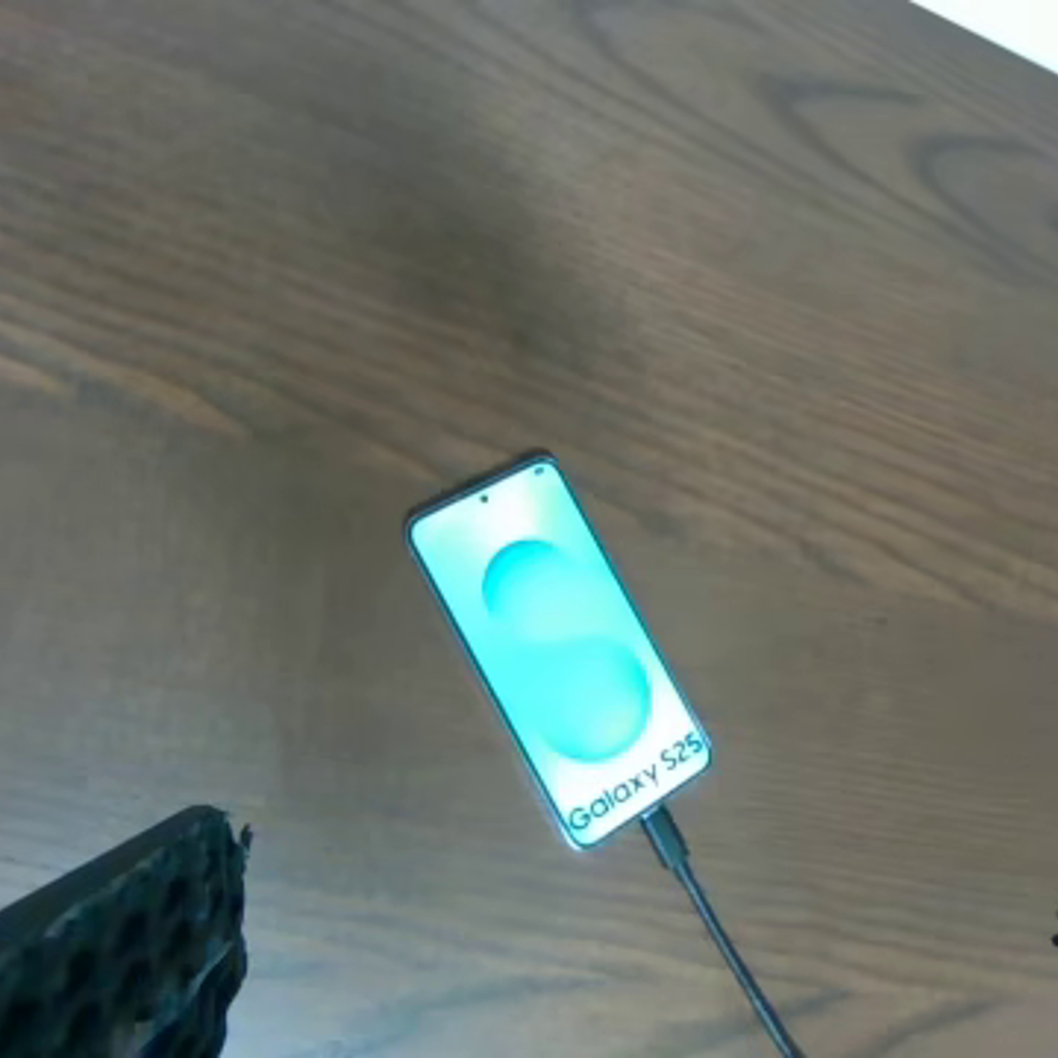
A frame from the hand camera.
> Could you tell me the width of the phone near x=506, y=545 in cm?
Probably around 6.8 cm.
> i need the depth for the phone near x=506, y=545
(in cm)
Roughly 38.3 cm from the viewpoint.
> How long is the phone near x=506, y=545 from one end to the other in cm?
Around 14.8 cm, longest side.
